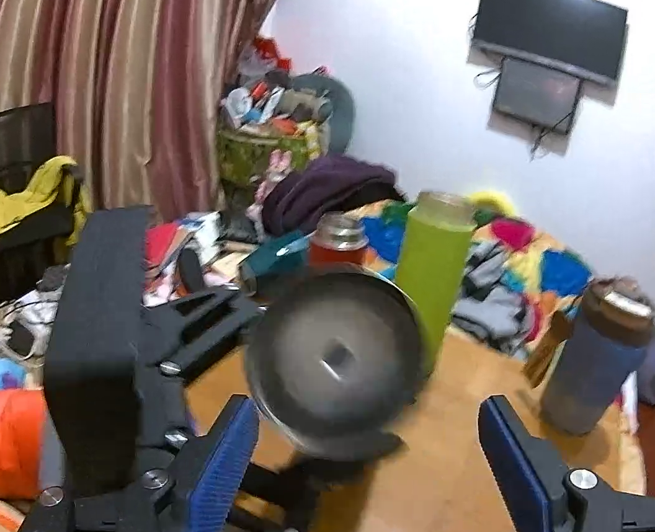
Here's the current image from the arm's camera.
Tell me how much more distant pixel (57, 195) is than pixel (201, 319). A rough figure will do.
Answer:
about 4 feet
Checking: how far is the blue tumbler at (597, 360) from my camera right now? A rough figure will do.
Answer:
about 1 foot
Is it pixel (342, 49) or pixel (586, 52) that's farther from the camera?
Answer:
pixel (342, 49)
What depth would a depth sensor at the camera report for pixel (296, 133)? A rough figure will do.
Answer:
about 6 feet
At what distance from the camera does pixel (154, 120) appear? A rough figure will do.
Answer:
about 6 feet
